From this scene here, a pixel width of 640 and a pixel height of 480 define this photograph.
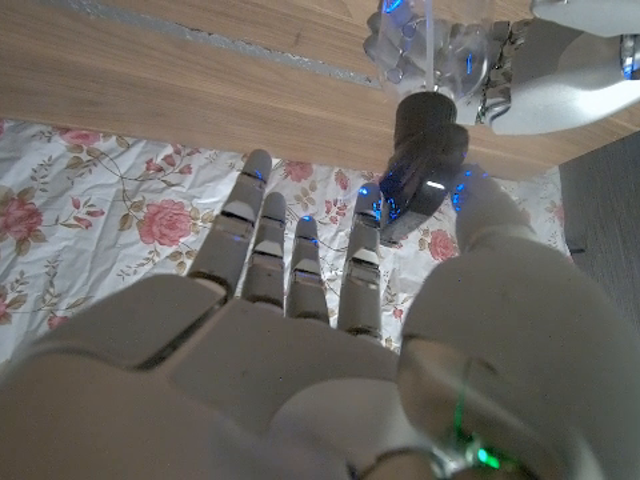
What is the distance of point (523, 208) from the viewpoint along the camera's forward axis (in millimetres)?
818

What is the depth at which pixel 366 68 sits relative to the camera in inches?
16.11

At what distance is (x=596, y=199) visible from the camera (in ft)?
5.065

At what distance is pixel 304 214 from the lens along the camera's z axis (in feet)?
2.076

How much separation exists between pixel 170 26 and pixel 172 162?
10.58 inches

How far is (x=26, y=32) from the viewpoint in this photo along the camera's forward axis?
14.62 inches

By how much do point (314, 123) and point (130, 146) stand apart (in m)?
0.329

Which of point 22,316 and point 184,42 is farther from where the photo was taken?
point 22,316

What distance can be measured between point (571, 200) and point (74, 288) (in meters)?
2.249

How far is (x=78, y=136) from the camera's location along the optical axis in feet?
1.814

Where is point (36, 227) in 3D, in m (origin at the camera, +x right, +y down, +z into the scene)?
(-0.433, -0.017, 0.514)

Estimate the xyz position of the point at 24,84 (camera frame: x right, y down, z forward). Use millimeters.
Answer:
(-387, -189, 449)

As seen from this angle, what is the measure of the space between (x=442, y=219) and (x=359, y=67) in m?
0.443

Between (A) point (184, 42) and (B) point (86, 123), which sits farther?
(B) point (86, 123)

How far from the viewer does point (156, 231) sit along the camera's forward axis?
21.99 inches

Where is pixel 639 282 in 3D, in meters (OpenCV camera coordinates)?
(1.627, 0.196, 1.342)

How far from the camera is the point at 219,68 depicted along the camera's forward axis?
0.415 m

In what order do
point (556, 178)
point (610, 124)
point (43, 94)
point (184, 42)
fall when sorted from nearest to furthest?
1. point (184, 42)
2. point (43, 94)
3. point (610, 124)
4. point (556, 178)

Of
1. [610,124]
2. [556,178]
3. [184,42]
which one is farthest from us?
[556,178]

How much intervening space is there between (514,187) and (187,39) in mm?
822

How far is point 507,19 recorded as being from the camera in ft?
1.087

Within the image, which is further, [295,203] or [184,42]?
[295,203]

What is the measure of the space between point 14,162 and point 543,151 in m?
0.982
